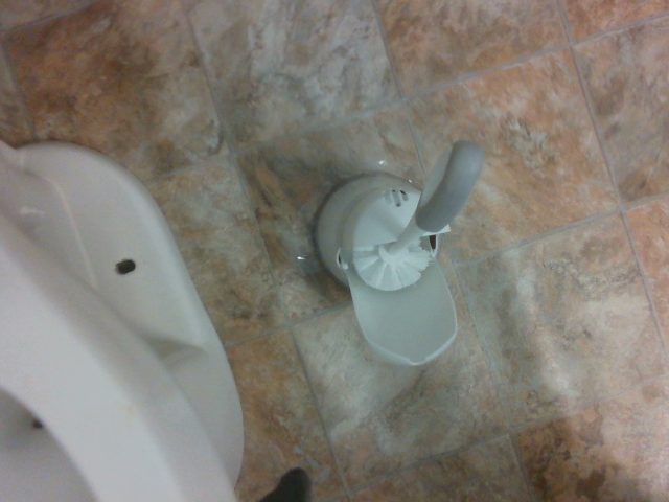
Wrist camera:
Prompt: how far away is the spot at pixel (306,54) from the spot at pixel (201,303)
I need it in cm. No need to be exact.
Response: They're about 30 cm apart.

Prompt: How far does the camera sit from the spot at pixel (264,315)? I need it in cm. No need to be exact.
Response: Close to 70 cm.

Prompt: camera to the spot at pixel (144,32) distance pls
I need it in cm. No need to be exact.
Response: 70 cm.

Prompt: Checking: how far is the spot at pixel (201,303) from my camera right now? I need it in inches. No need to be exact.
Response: The camera is 28 in from the spot at pixel (201,303).

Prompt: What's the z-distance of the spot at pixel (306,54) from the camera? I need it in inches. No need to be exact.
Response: Looks like 28 in.

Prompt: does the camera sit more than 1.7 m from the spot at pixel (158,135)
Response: No

